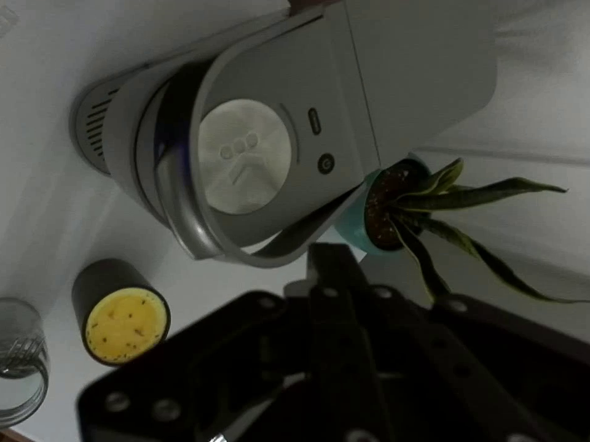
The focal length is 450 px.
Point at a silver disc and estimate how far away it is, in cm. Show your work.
Location: (244, 149)
Opposite edges: (238, 99), (252, 211)
Span in pixels = √((252 − 238)² + (211 − 99)²) = 113 px
True span ≈ 6.4 cm
Distance from the camera = focal length × true span / span in pixels = 450 × 6.4 / 113 = 25.5 cm
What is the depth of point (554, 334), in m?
0.109
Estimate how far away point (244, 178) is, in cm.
25.5
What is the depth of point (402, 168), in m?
0.583
